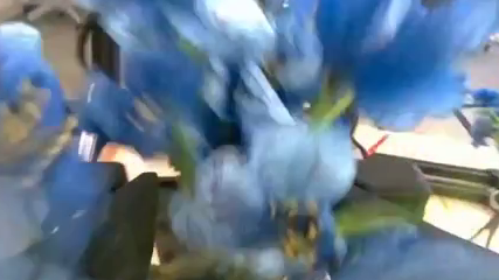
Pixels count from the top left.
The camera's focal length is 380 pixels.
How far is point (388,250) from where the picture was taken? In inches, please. 3
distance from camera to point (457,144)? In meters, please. 0.83
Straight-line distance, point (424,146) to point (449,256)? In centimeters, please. 80
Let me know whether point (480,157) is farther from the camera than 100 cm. Nope.
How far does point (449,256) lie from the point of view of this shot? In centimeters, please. 7
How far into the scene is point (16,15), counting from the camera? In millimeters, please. 2849
